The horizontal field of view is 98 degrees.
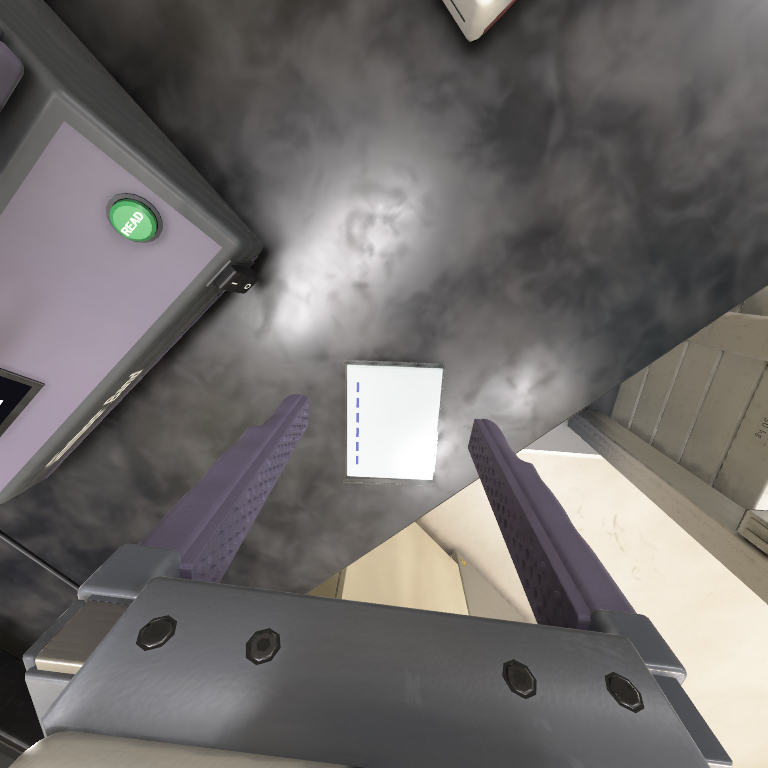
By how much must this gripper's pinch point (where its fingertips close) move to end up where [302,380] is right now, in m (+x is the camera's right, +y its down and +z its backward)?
(-0.066, -0.022, -0.092)

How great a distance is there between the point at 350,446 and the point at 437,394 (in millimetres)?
81

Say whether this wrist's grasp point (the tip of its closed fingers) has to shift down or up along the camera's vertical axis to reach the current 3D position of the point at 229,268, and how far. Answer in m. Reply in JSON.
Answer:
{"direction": "up", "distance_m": 0.086}

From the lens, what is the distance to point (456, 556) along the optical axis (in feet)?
4.36

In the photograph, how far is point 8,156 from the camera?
0.451 ft

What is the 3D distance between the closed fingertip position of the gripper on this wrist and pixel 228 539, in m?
0.09

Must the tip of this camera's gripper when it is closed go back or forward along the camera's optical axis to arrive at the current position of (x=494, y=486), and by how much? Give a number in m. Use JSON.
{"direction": "back", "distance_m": 0.041}

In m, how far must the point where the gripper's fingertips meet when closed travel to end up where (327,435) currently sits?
0.12

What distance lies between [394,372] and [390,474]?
8.7cm

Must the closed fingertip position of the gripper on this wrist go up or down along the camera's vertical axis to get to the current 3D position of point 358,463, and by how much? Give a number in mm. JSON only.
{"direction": "down", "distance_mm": 46}

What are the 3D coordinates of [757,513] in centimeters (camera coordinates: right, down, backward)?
(52.1, 18.1, -46.8)

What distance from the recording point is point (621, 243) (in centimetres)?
22.2

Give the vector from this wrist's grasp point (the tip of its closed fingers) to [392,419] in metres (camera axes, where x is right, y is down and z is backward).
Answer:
(0.004, 0.008, -0.093)

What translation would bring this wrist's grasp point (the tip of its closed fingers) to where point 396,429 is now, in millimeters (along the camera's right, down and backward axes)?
(7, 17, -95)

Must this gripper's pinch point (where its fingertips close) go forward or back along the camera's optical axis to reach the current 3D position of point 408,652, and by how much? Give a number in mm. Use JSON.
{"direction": "back", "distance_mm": 118}

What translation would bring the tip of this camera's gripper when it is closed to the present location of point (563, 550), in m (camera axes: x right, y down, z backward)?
(0.043, 0.024, 0.081)

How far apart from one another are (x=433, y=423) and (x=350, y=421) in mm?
65

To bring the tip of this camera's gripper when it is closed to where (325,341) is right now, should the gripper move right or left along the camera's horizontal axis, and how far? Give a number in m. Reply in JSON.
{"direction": "left", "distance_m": 0.046}

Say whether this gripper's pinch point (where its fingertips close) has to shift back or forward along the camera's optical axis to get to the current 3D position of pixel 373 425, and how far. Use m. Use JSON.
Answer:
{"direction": "forward", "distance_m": 0.095}

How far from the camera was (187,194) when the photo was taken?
167mm
